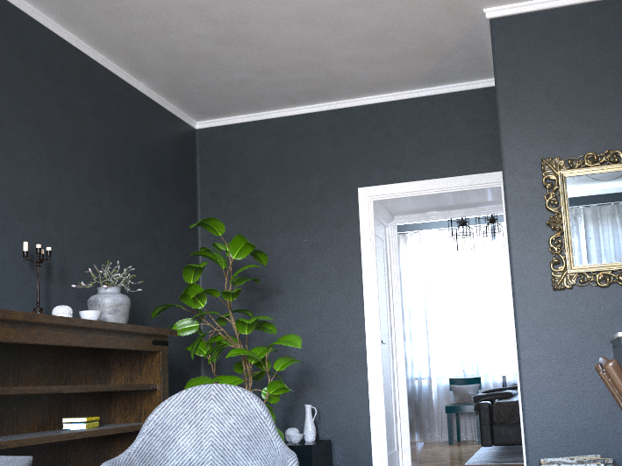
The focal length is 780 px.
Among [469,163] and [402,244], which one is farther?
[402,244]

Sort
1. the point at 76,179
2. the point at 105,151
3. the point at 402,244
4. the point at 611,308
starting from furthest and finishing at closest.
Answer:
the point at 402,244 → the point at 105,151 → the point at 76,179 → the point at 611,308

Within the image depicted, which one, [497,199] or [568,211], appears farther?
[497,199]

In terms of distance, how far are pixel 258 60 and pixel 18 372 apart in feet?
8.53

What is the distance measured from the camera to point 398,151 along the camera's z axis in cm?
599

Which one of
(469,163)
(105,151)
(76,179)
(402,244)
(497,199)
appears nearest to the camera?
(76,179)

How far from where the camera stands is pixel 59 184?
462cm

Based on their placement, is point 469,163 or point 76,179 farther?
point 469,163

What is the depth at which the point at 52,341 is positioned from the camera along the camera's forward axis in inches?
146

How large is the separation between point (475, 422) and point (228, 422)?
301 inches

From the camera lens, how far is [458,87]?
593 centimetres

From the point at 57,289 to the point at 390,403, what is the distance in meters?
2.99

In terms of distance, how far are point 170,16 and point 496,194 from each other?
2930 millimetres

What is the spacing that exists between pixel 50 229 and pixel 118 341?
2.59 feet

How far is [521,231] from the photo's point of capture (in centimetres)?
449

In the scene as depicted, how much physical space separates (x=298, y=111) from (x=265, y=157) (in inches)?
17.8

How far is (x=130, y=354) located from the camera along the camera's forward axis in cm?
482

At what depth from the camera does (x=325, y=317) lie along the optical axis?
19.5ft

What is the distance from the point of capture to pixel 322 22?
15.9 ft

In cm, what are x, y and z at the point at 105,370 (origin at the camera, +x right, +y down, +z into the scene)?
(-126, 84, 479)

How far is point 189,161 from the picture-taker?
6372 millimetres

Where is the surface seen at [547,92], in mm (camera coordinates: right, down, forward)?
(1396, -829, 4584)

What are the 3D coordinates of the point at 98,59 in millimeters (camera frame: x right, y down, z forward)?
(-1387, -1137, 5183)
